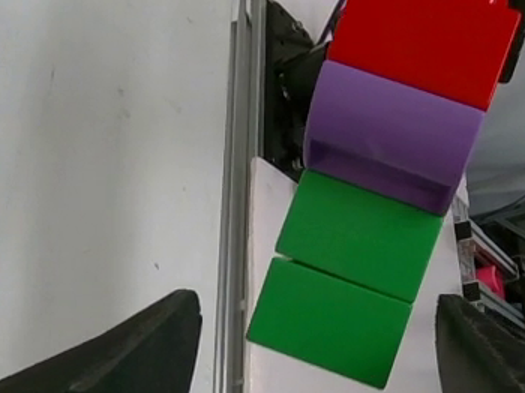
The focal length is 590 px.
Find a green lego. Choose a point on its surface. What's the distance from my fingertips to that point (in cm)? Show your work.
Where the fingertips would meet: pixel (313, 306), depth ≈ 14.9 cm
Green lego: pixel (365, 237), depth ≈ 12.4 cm
Ahead = object depth − fingertip depth = 12.4 − 14.9 = -2.5 cm
Right of the fingertips ≈ 1.2 cm
Down from the fingertips ≈ -1.7 cm
Total distance = √(ahead² + right² + down²) = √((-2.5)² + 1.2² + (-1.7)²) = 3.3 cm
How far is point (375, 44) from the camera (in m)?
0.107
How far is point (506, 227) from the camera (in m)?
3.158
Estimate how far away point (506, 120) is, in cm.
227.3
